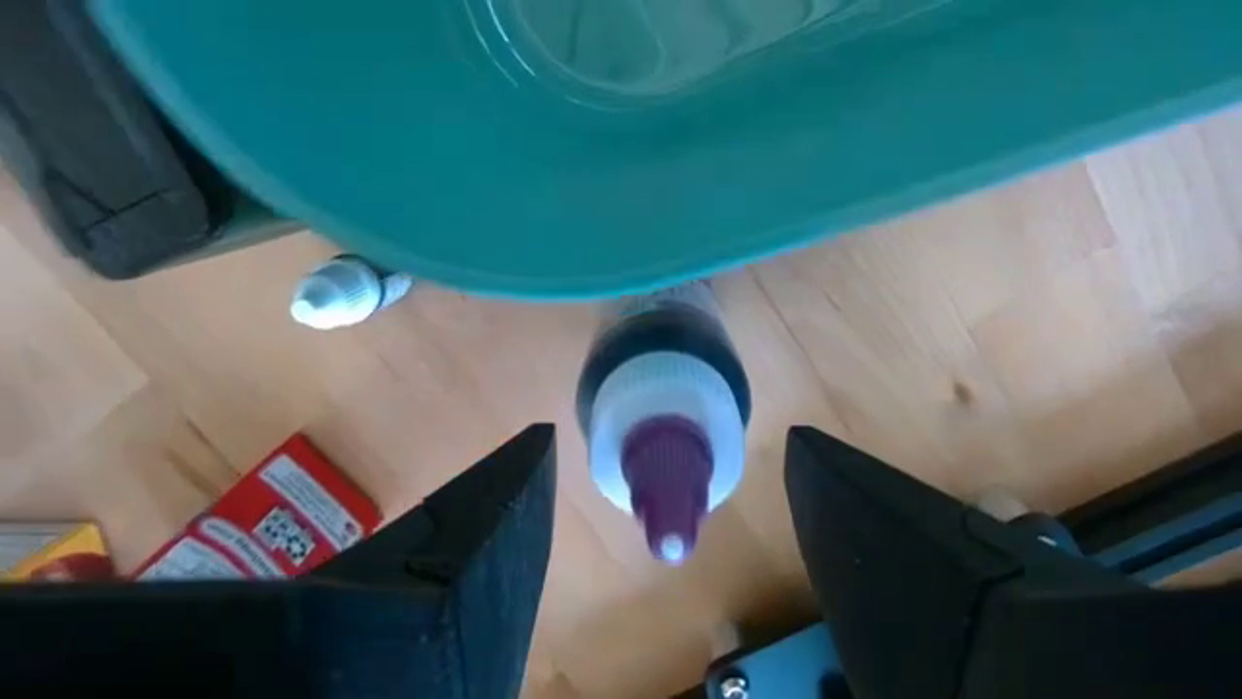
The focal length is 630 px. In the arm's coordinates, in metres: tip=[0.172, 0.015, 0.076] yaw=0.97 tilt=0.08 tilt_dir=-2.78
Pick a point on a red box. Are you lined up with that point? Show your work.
Red box: at (262, 515)
Going straight down, the gripper lands at: (678, 454)
Error right in the image ≈ -0.113 m
Error up in the image ≈ -0.049 m
Image right, in the arm's axes = (cos(yaw), sin(yaw)) = (cos(0.97), sin(0.97)) = (0.565, 0.825)
Image up, in the arm's axes = (-sin(yaw), cos(yaw)) = (-0.825, 0.565)
Move = error right × image right + error up × image up = -0.113 × (0.565, 0.825) + (-0.049) × (-0.825, 0.565) = (-0.023, -0.121) m
New position = tip + move = (0.172, 0.015) + (-0.023, -0.121) = (0.149, -0.106) m
Distance to move = √((-0.023)² + (-0.121)²) = 0.123 m
Lined up (within 0.02 m)? 0.123 ≥ 0.02, so no
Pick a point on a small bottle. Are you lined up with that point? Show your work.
Small bottle: at (662, 432)
Going straight down, the gripper lands at: (678, 454)
Error right in the image ≈ -0.003 m
Error up in the image ≈ 0.009 m
Image right, in the arm's axes = (cos(yaw), sin(yaw)) = (cos(0.97), sin(0.97)) = (0.565, 0.825)
Image up, in the arm's axes = (-sin(yaw), cos(yaw)) = (-0.825, 0.565)
Move = error right × image right + error up × image up = -0.003 × (0.565, 0.825) + 0.009 × (-0.825, 0.565) = (-0.009, 0.003) m
New position = tip + move = (0.172, 0.015) + (-0.009, 0.003) = (0.163, 0.018) m
Distance to move = √((-0.009)² + 0.003²) = 0.009 m
Lined up (within 0.02 m)? 0.009 < 0.02, so yes
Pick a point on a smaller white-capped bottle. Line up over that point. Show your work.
Smaller white-capped bottle: at (348, 292)
Going straight down, the gripper lands at: (678, 454)
Error right in the image ≈ -0.084 m
Error up in the image ≈ 0.014 m
Image right, in the arm's axes = (cos(yaw), sin(yaw)) = (cos(0.97), sin(0.97)) = (0.565, 0.825)
Image up, in the arm's axes = (-sin(yaw), cos(yaw)) = (-0.825, 0.565)
Move = error right × image right + error up × image up = -0.084 × (0.565, 0.825) + 0.014 × (-0.825, 0.565) = (-0.059, -0.061) m
New position = tip + move = (0.172, 0.015) + (-0.059, -0.061) = (0.113, -0.046) m
Distance to move = √((-0.059)² + (-0.061)²) = 0.085 m
Lined up before the move (within 0.02 m)? 0.085 ≥ 0.02, so no
